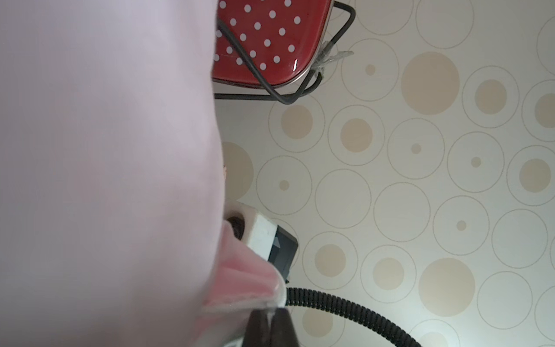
What's the camera depth reading for point (460,231)? I need it in mm.
Point (460,231) sits 540 mm from the camera.

Can you tell me which is farther away, point (287,320) or point (418,214)?
Of point (287,320) and point (418,214), the more remote from the camera is point (418,214).

how far is it point (460,231) to point (287,320)
I need it in mm.
Measured point to point, point (460,231) and point (287,320) are 559 mm apart.

From the viewpoint of this shot, is point (433,97) under 1000 mm away? Yes or no?
yes

From this vantage point, how far off is point (388,211)? I need it in mm.
Point (388,211) appears at a camera distance of 542 mm.

